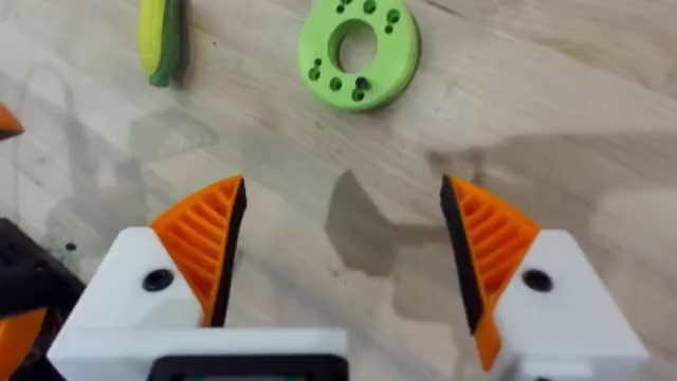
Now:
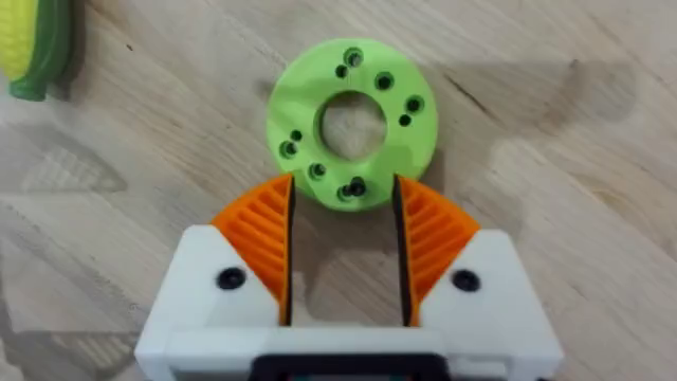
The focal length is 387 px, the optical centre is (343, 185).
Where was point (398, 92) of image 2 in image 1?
[380, 11]
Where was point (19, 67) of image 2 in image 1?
[153, 64]
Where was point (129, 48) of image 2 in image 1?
[214, 44]
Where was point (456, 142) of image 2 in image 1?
[437, 43]
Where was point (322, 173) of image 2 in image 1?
[339, 84]
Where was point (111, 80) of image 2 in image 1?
[205, 69]
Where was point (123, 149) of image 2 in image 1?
[215, 112]
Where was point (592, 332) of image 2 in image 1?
[591, 168]
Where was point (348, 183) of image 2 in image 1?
[358, 85]
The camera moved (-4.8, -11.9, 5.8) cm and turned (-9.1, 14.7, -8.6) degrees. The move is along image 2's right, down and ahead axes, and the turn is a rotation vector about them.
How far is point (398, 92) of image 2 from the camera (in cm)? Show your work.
In image 1: (380, 11)
Lens distortion: small
Corrected for the turn = (380, 11) rotated by (9.1, -14.7, 8.6) degrees = (312, -69)
Shift in y = -69 - 92 = -161 px
Pixels from centre = -69 - 185 = -254 px
Depth = (focal length * move down - pixels from centre * move ahead) / shift = (387 * (-11.9) - (-254) * 5.8) / (-161) = (-4605.3 - (-1473.2)) / (-161) = -3132.1 / (-161) = 19.5 cm
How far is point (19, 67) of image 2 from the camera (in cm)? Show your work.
In image 1: (153, 64)
Lens distortion: small
Corrected for the turn = (153, 64) rotated by (9.1, -14.7, 8.6) degrees = (18, -83)
Shift in y = -83 - 67 = -150 px
Pixels from centre = -83 - 185 = -268 px
Depth = (focal length * move down - pixels from centre * move ahead) / shift = (387 * (-11.9) - (-268) * 5.8) / (-150) = (-4605.3 - (-1554.4)) / (-150) = -3050.9 / (-150) = 20.3 cm
